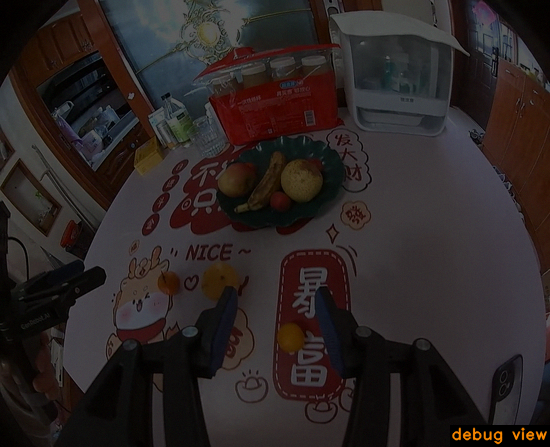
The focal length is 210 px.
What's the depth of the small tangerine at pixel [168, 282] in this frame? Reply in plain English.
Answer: I'd estimate 29.5 cm.
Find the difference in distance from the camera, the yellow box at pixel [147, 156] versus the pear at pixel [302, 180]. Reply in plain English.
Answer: It's 26.3 cm deeper.
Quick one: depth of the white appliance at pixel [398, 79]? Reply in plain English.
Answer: 29.2 cm.
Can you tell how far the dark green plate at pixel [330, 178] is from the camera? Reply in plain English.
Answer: It's about 34.6 cm away.
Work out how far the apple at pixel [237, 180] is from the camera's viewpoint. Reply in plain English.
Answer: Approximately 34.2 cm.
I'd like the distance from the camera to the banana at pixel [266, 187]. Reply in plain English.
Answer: Around 33.9 cm.
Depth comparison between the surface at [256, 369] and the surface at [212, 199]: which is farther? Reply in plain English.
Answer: The surface at [212, 199] is deeper.
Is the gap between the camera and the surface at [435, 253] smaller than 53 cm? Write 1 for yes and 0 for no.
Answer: 1
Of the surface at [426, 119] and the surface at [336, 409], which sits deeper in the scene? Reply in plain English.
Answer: It would be the surface at [426, 119].
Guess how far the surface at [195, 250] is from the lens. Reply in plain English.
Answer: The camera is 35.5 cm from the surface at [195, 250].
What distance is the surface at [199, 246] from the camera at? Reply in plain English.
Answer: The surface at [199, 246] sits about 35.8 cm away.
